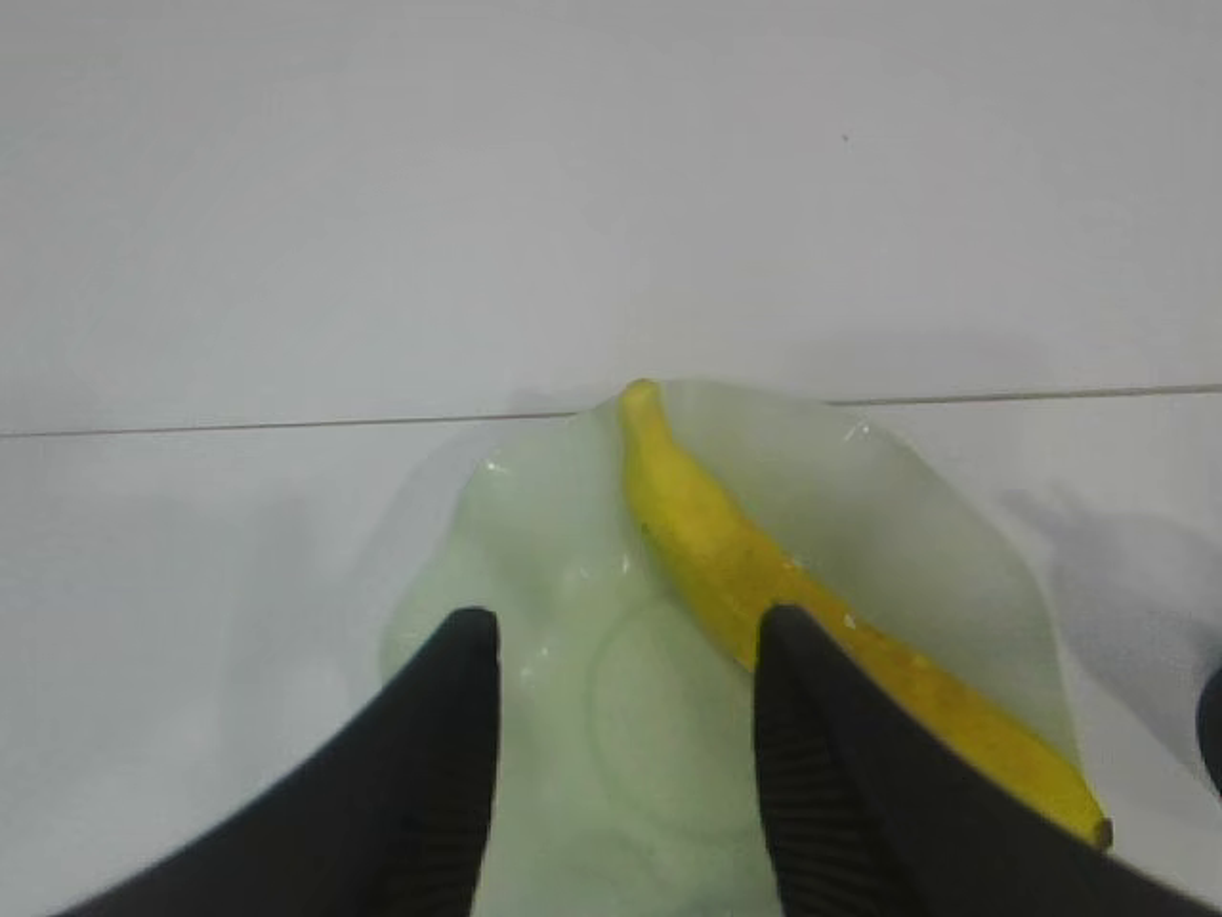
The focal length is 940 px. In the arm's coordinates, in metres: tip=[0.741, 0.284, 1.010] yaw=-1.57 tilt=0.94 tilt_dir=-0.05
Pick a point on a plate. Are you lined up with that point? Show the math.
Plate: pixel (915, 554)
Going straight down, the gripper lands at: (568, 899)
Offset right in the image ≈ 0.121 m
Offset up in the image ≈ 0.109 m
Image right, in the arm's axes = (cos(yaw), sin(yaw)) = (cos(-1.57), sin(-1.57)) = (0.001, -1.000)
Image up, in the arm's axes = (-sin(yaw), cos(yaw)) = (1.000, 0.001)
Move = offset right * image right + offset up * image up = 0.121 * (0.001, -1.000) + 0.109 * (1.000, 0.001) = (0.109, -0.121) m
New position = tip + move = (0.741, 0.284) + (0.109, -0.121) = (0.850, 0.163) m
Length of the move = sqrt(0.109^2 + (-0.121)^2) = 0.163 m
Lined up (within 0.02 m)? 0.163 >= 0.02, so no
